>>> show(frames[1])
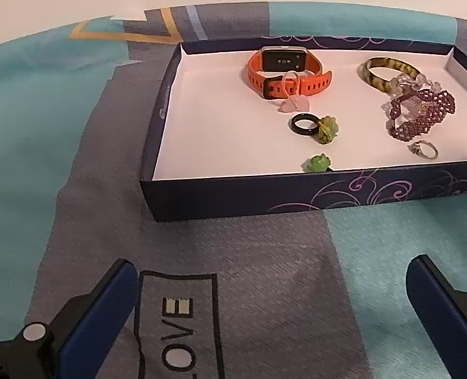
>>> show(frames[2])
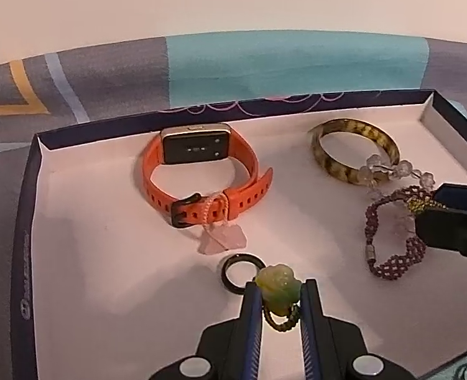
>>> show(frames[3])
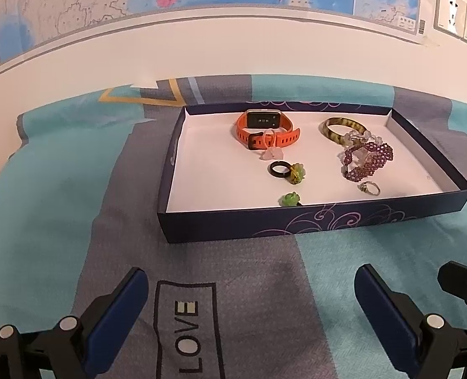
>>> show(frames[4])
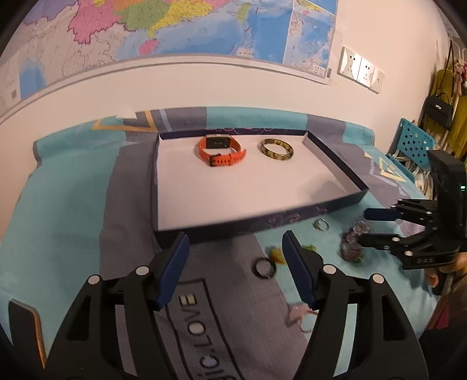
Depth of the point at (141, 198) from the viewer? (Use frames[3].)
It's about 22.4 centimeters away.

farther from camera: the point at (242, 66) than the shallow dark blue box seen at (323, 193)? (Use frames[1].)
yep

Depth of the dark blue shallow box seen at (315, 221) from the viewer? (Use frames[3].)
I'd estimate 18.1 centimeters.

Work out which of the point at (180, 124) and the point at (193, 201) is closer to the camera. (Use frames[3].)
It looks like the point at (193, 201) is nearer.

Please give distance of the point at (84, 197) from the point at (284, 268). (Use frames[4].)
Roughly 26.3 centimeters.

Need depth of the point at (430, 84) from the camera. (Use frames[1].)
That's 23.4 centimeters.

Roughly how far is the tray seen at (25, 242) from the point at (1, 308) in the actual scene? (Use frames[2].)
Best guess: 3.8 centimeters.

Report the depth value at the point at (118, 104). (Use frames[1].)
Looks like 27.6 centimeters.

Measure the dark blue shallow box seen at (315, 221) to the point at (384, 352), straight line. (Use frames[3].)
Roughly 10.6 centimeters in a straight line.

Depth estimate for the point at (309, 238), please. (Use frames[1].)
Somewhere near 17.5 centimeters.

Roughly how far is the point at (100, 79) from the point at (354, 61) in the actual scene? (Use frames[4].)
I get 62.6 centimeters.

